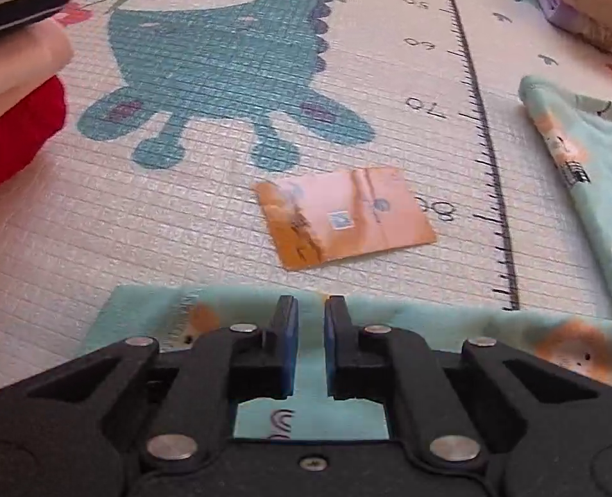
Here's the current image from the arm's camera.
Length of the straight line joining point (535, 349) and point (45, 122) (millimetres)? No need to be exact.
267

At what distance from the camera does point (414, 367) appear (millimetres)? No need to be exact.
90

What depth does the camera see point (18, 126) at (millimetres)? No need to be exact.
192

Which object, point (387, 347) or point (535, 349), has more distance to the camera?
point (535, 349)

